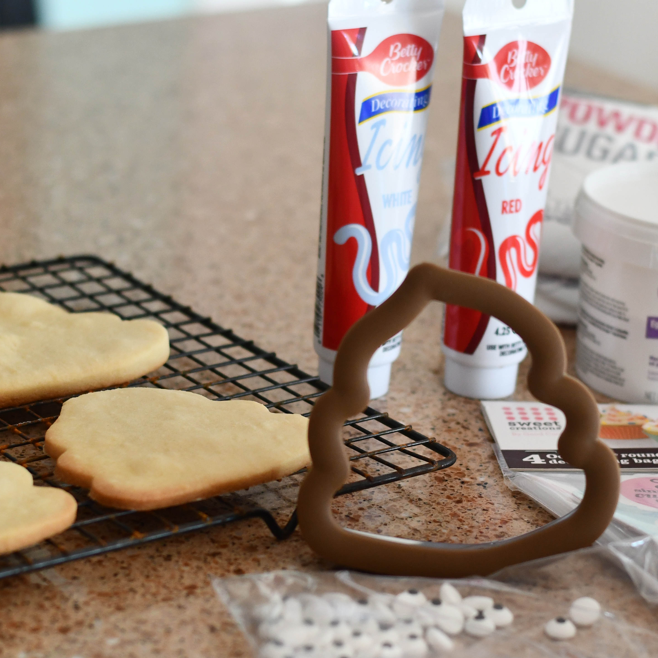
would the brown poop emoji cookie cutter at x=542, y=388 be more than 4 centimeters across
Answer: Yes
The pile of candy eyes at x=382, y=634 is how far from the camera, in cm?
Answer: Roughly 47.8 centimeters
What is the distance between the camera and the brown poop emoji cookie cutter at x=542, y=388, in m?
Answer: Roughly 0.496 meters
